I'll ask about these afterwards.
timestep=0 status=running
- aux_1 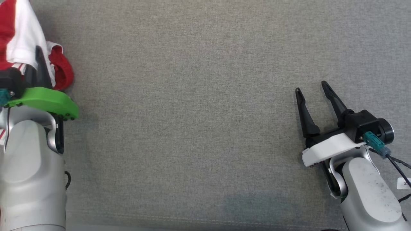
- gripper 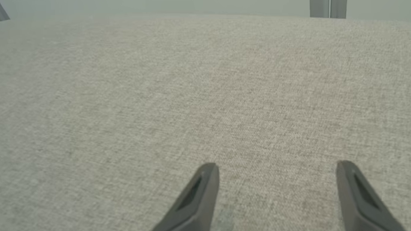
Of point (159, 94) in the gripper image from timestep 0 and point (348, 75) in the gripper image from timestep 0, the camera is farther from point (159, 94) in the gripper image from timestep 0.
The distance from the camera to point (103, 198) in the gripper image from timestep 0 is 137 millimeters.
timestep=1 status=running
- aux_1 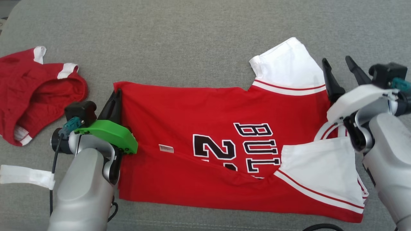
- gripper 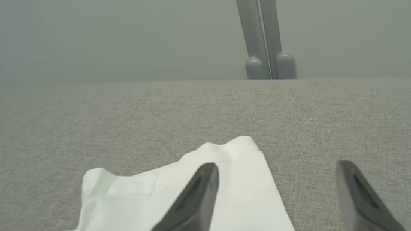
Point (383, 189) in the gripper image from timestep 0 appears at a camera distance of 103 millimeters.
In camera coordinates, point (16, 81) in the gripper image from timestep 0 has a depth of 269 millimeters.
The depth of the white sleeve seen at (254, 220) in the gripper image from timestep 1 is 165 millimeters.
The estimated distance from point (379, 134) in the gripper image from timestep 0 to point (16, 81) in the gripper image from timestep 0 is 271 millimeters.
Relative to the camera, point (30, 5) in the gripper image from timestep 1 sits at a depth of 768 millimeters.
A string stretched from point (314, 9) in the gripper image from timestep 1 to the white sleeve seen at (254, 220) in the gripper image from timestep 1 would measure 484 millimeters.
